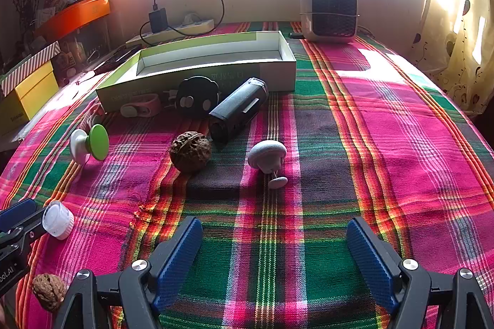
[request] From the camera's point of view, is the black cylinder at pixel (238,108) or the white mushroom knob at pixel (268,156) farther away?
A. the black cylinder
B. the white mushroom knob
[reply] A
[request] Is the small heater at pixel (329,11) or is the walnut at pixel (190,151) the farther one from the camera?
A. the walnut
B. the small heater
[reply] B
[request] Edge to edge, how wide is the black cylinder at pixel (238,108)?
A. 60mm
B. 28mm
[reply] B
